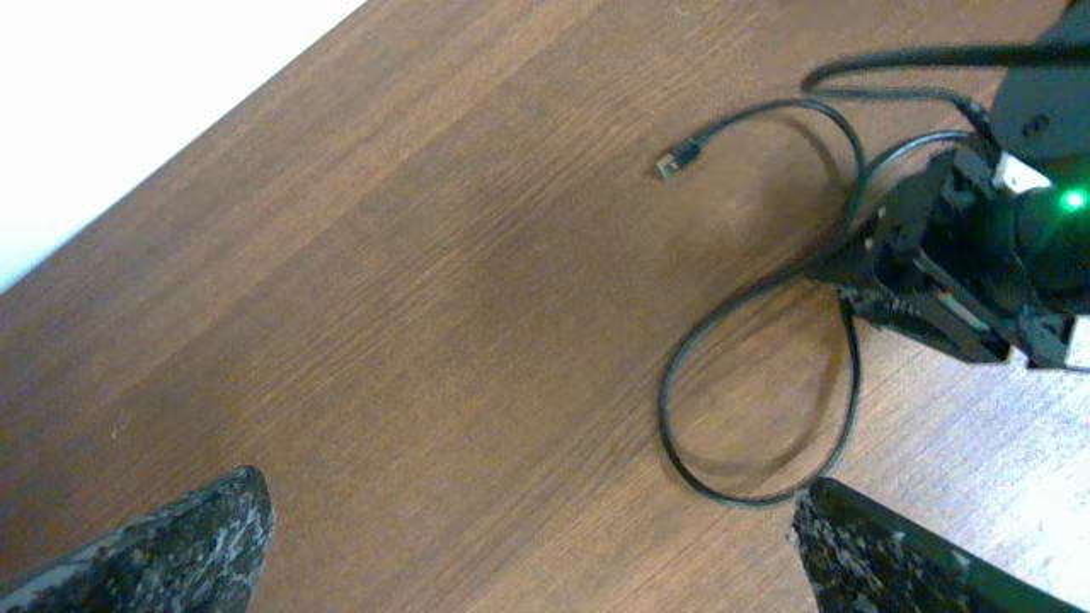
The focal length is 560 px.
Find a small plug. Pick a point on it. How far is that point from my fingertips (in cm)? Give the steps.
Where the fingertips would meet: at (541, 504), depth: about 9.5 cm
Small plug: at (683, 154), depth: about 39.7 cm
Forward = object depth - fingertip depth = 39.7 - 9.5 = 30.2 cm
Right of the fingertips: about 9.9 cm
Down from the fingertips: about -14.4 cm
Total distance = sqrt(forward^2 + right^2 + down^2) = sqrt(30.2^2 + 9.9^2 + (-14.4)^2) = 34.9 cm
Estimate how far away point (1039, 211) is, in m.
0.228
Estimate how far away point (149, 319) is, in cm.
43.6
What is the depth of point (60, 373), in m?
0.438
